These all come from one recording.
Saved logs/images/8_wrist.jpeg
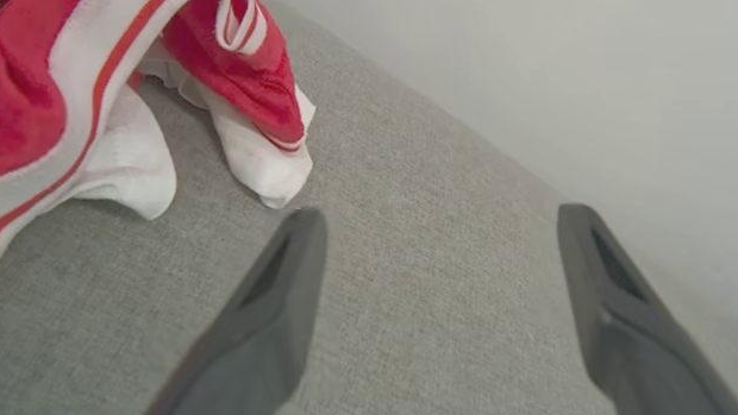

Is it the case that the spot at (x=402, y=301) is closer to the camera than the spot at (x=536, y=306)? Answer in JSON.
{"estimate": true}

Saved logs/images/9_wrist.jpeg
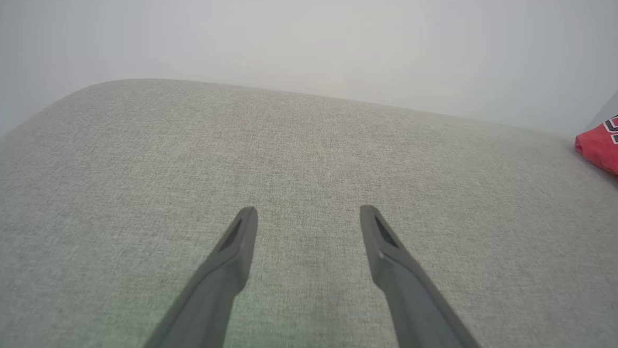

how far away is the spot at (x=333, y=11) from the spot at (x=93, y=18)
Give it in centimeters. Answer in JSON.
{"estimate_cm": 43.6}

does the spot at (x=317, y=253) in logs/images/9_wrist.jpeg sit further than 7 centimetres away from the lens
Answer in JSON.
{"estimate": true}

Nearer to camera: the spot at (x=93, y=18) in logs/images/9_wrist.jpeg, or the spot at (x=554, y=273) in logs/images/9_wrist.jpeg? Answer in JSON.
{"estimate": "spot at (x=554, y=273) in logs/images/9_wrist.jpeg"}

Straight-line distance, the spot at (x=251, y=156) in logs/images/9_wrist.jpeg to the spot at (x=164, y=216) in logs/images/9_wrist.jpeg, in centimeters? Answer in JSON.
{"estimate_cm": 8.3}

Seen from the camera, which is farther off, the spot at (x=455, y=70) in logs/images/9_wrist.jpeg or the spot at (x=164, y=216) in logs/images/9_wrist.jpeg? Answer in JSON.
{"estimate": "spot at (x=455, y=70) in logs/images/9_wrist.jpeg"}

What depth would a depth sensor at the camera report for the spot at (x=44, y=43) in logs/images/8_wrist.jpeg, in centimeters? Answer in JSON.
{"estimate_cm": 17.8}

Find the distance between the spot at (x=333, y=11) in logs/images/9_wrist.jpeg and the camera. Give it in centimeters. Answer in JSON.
{"estimate_cm": 46.1}

